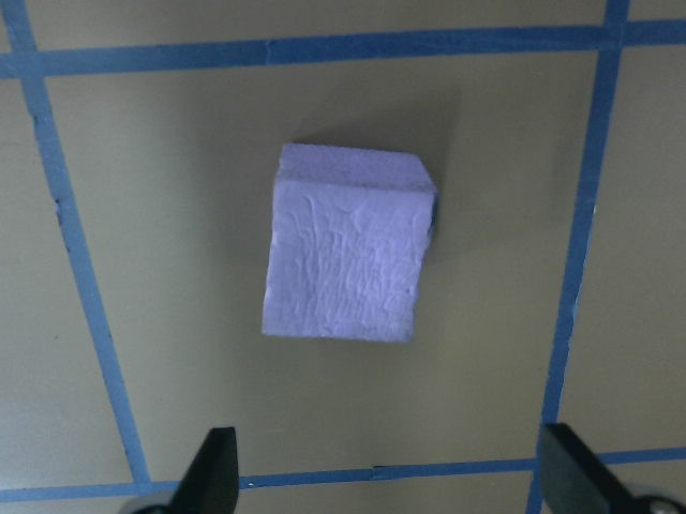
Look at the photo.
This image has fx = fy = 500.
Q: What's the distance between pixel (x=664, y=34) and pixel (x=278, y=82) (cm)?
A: 16.2 centimeters
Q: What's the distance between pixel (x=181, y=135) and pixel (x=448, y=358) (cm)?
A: 17.4 centimeters
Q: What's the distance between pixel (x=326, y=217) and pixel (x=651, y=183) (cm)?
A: 16.2 centimeters
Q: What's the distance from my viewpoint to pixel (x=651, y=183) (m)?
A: 0.231 meters
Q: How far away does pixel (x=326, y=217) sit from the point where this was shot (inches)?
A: 6.8 inches
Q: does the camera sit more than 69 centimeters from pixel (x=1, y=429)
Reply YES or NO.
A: NO
